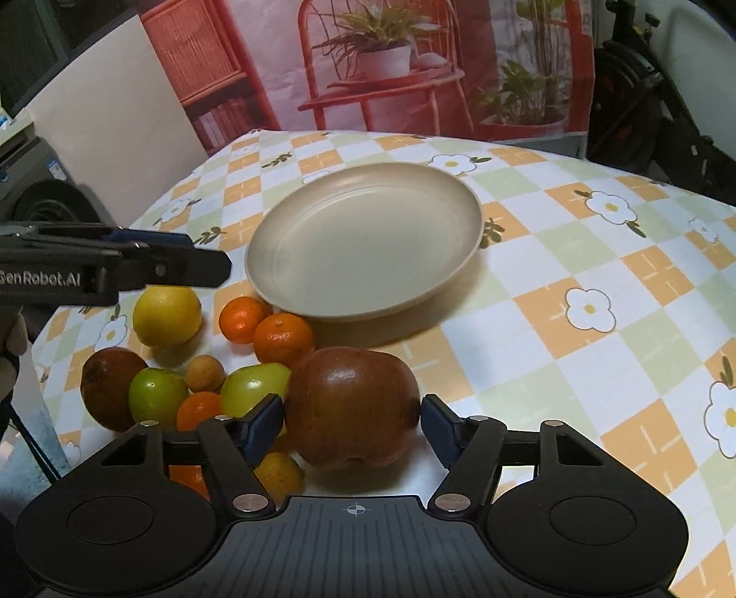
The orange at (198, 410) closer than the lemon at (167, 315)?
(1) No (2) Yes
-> 2
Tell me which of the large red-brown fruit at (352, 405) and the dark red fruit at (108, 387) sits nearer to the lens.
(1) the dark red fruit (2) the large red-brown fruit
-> 2
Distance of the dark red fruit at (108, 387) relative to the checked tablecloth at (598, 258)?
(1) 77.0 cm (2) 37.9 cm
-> 2
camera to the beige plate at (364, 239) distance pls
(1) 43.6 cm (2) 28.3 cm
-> 2
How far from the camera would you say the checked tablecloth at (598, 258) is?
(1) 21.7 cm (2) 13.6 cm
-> 1
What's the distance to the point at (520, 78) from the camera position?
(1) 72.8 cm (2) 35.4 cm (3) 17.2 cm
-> 1
